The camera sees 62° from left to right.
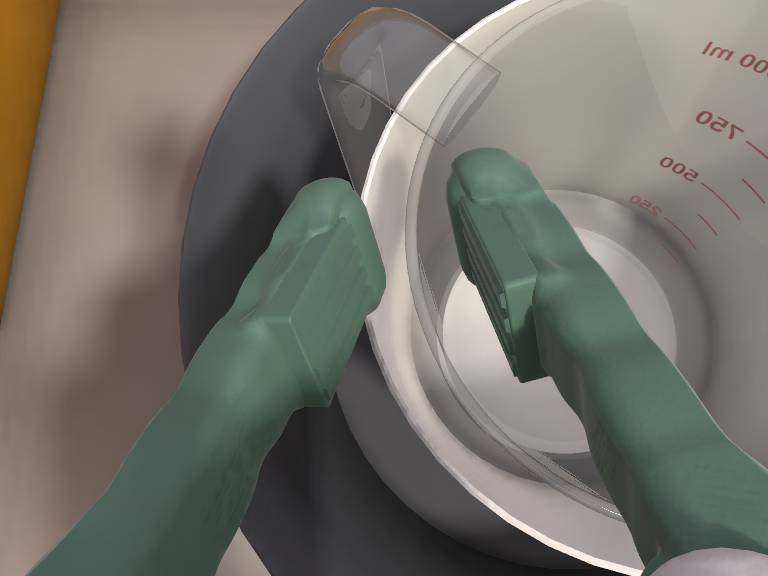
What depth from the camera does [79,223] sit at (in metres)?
0.305

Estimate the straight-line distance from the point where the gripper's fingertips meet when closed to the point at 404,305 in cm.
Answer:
11.8

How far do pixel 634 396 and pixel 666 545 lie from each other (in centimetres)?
1.7

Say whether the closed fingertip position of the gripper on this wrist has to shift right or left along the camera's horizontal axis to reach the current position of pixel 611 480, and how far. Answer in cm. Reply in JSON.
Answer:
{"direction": "right", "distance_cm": 2.2}

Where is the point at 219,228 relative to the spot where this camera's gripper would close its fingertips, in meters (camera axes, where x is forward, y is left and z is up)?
(0.062, 0.057, 0.005)

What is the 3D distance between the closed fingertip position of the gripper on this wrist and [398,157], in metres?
0.048

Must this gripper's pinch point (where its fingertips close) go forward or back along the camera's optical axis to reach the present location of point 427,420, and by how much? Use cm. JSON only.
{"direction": "forward", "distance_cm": 4.9}

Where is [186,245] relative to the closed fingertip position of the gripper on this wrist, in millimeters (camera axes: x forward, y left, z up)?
(47, 63, -1)

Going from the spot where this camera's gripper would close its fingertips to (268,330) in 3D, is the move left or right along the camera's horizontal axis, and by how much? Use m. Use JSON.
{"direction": "left", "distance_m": 0.025}

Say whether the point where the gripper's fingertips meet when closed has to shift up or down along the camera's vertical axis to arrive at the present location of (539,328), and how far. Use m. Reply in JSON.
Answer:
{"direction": "down", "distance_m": 0.019}

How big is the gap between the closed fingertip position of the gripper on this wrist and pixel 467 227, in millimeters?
22

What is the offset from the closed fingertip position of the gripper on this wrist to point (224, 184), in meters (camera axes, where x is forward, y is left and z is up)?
(0.062, 0.056, 0.019)

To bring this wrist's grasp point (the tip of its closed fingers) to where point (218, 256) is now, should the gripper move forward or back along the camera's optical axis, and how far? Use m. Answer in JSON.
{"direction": "forward", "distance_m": 0.062}

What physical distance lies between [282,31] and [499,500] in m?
0.148

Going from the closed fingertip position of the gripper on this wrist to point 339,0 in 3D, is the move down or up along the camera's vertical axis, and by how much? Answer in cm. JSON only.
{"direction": "up", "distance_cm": 7.9}

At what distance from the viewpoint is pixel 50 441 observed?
0.926ft

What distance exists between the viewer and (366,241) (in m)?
0.128

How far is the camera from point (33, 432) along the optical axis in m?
0.284

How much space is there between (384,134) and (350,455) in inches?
5.60

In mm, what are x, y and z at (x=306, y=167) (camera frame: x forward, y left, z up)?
(238, 29, 45)
